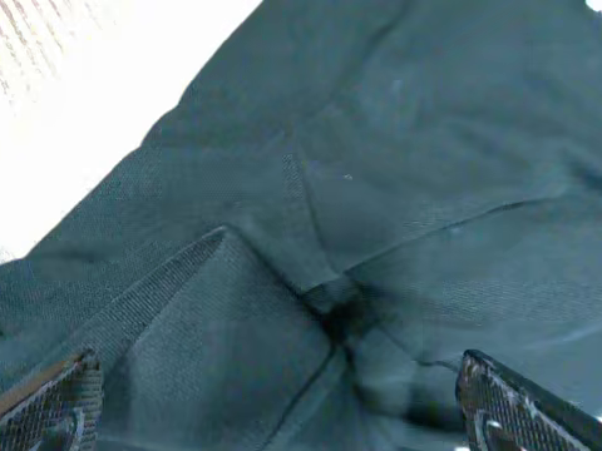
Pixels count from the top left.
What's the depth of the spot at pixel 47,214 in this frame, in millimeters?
About 151 millimeters.
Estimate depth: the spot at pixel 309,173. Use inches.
About 6.1 inches.
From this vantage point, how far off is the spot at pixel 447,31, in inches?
About 5.7 inches.
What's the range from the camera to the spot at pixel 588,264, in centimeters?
About 15.8 centimeters.
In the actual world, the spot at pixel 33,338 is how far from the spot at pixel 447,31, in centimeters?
About 19.1 centimeters.
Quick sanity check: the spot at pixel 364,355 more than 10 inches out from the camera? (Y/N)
N.
